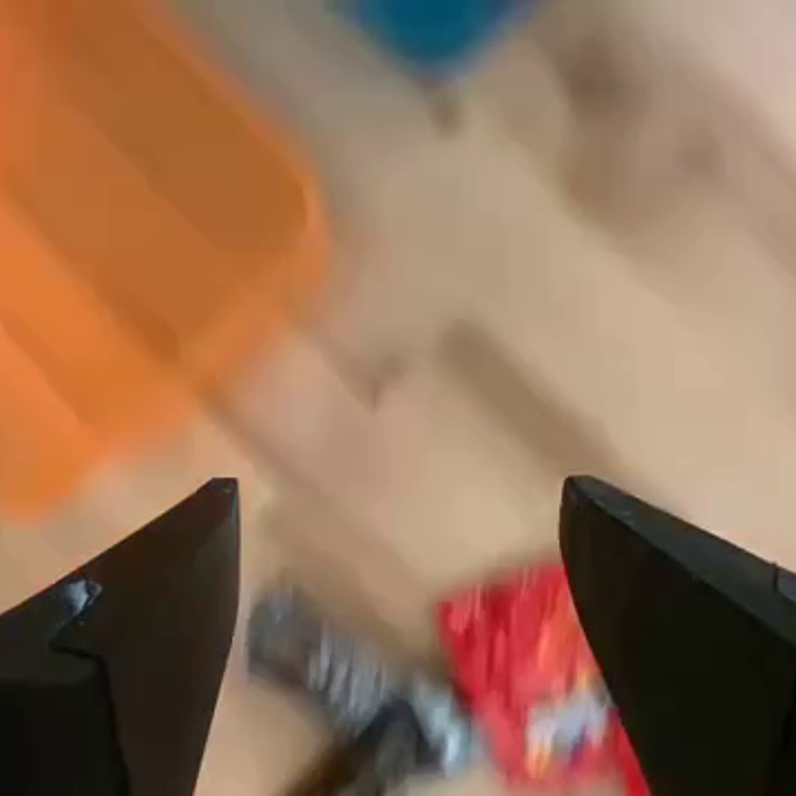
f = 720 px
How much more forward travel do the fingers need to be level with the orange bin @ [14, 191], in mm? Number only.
167
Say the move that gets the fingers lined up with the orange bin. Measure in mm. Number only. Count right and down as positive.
(-132, -34)
